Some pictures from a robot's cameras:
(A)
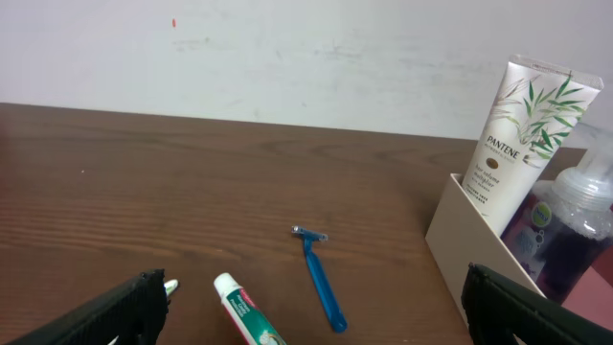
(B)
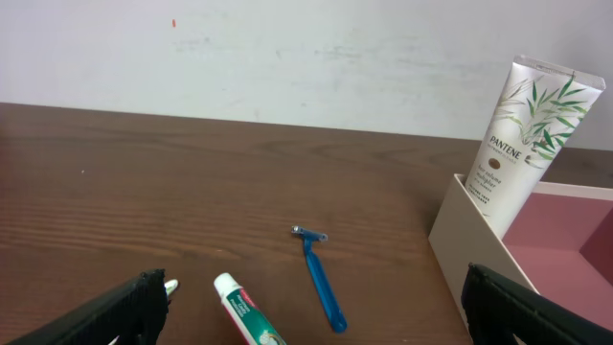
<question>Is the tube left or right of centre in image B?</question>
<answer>right</answer>
